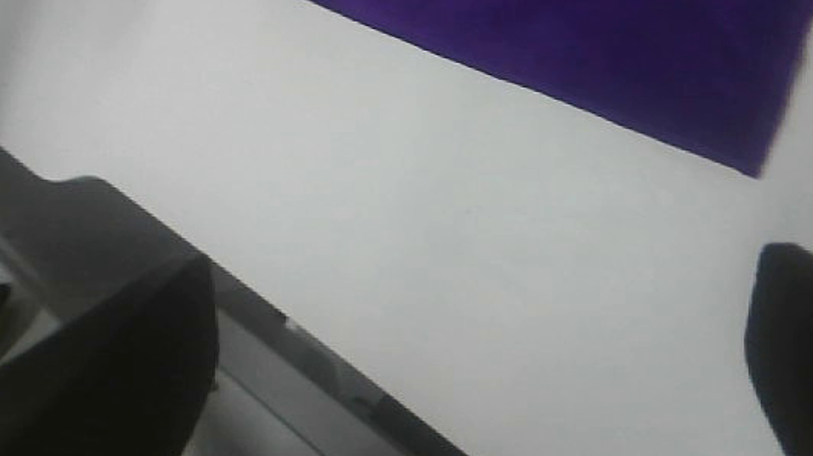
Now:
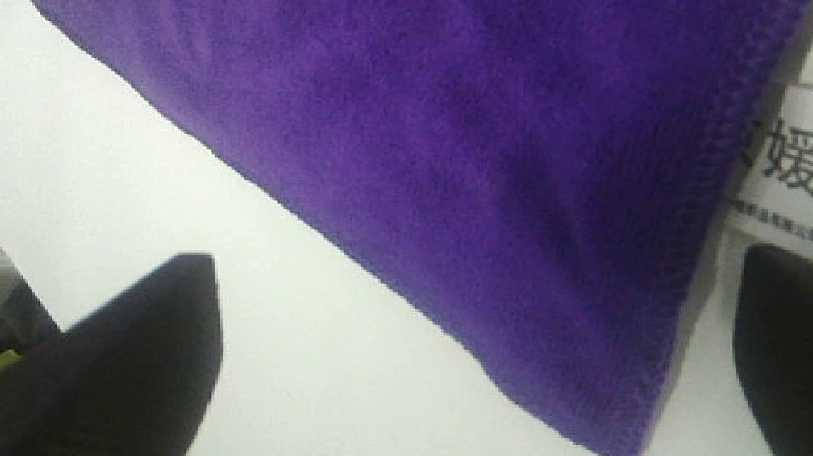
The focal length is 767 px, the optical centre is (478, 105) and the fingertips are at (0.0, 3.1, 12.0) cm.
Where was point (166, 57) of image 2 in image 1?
out of view
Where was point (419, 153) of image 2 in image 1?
[611, 19]
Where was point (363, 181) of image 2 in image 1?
[561, 43]
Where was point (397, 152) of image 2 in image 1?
[592, 21]
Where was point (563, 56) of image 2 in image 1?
out of view
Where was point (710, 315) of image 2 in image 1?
[808, 74]
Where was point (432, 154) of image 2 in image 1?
[622, 18]
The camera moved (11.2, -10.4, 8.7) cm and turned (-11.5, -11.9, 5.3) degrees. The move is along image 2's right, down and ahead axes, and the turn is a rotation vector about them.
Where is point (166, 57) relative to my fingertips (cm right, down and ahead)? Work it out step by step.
Same point in image 1: out of view, so can't triangulate
Depth ≈ 23.2 cm
Right of the camera = (x − centre x) × depth ÷ focal length = (166 − 478) × 23.2 ÷ 767 = -9.4 cm
Down from the camera = (y − centre y) × depth ÷ focal length = (57 − 105) × 23.2 ÷ 767 = -1.5 cm
Offset = (right, down, depth) − fingertips = (-9.4, -1.5, 23.2) − (0.0, 3.1, 12.0) = (-9.4, -4.6, 11.2) cm
Would the fingertips close on that exact spot? no
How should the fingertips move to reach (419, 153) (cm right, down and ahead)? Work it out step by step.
Same point in image 1: (611, 19)
Lens distortion: small
With the camera's turn undone = (611, 19) rotated by (11.5, 11.9, -5.3) degrees = (778, -175)
Disparity in x = 778 − 419 = 359 px
Pixels from centre = 778 − 478 = 300 px
Depth = (focal length × move right − pixels from centre × move ahead) ÷ disparity = (767 × 11.2 − 300 × 8.7) ÷ 359 = (8590.4 − 2610) ÷ 359 = 5980.4 ÷ 359 = 16.7 cm
Right of the camera = (x − centre x) × depth ÷ focal length = (419 − 478) × 16.7 ÷ 767 = -1.3 cm
Down from the camera = (y − centre y) × depth ÷ focal length = (153 − 105) × 16.7 ÷ 767 = 1.0 cm
Offset = (right, down, depth) − fingertips = (-1.3, 1.0, 16.7) − (0.0, 3.1, 12.0) = (-1.3, -2.1, 4.7) cm
Would the fingertips close on that exact spot? no
